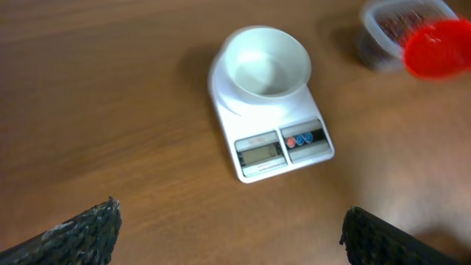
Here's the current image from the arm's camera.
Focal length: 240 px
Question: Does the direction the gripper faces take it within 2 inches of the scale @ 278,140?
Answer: no

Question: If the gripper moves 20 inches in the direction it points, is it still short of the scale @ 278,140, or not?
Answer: no

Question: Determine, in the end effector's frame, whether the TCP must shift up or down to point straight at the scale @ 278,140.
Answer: down

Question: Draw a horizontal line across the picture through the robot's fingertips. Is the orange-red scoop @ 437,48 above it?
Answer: yes

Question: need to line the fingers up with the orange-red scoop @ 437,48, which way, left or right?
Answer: right

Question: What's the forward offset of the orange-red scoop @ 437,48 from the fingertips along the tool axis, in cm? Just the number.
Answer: 18.2

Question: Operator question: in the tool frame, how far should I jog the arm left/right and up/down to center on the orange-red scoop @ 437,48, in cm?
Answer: 20.4 right, 4.4 up

